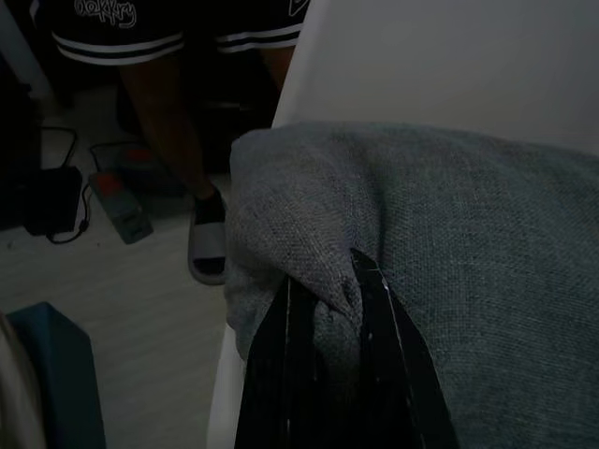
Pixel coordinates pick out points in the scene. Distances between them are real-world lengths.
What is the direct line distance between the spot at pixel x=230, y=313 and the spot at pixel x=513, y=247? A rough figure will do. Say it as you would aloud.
Nine centimetres

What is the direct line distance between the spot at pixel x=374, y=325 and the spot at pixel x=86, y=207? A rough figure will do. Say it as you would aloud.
One hundred nineteen centimetres

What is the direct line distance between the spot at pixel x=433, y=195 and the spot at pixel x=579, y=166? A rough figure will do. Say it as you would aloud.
Seven centimetres

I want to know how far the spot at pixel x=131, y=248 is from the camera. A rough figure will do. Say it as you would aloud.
One hundred one centimetres

